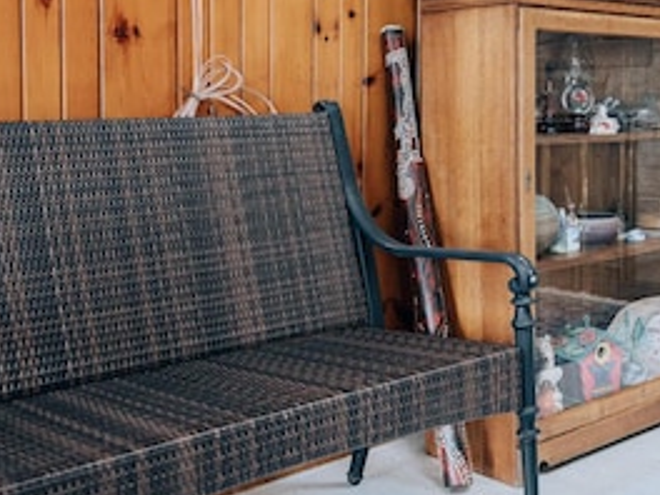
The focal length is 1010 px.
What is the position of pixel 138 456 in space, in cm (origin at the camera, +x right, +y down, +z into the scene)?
(-27, 30, 154)

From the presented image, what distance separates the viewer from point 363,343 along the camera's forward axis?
84.7 inches

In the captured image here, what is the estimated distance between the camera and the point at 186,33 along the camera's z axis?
7.68 ft

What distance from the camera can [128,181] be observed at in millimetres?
2087

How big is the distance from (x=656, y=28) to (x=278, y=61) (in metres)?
1.04

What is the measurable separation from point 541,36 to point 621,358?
954 millimetres

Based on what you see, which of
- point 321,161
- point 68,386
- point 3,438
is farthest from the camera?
point 321,161

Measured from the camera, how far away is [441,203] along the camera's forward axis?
8.40 feet

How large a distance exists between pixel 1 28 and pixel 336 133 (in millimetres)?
762

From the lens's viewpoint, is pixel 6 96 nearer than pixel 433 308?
Yes

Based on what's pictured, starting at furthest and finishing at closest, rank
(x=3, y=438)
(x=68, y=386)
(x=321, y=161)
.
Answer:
(x=321, y=161) → (x=68, y=386) → (x=3, y=438)

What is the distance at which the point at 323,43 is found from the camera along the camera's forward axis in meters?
2.57

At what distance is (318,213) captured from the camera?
2347mm

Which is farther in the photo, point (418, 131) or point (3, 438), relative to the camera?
point (418, 131)

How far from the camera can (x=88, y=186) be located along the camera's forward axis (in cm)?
204

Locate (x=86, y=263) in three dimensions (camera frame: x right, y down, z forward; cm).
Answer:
(-46, 3, 201)

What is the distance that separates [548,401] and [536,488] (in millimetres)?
550

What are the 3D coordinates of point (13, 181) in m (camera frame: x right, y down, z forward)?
(-0.58, -0.13, 1.95)

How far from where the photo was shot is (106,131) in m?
2.09

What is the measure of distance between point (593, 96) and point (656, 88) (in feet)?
0.86

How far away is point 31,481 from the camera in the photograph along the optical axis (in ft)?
4.74

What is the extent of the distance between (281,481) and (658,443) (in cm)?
102
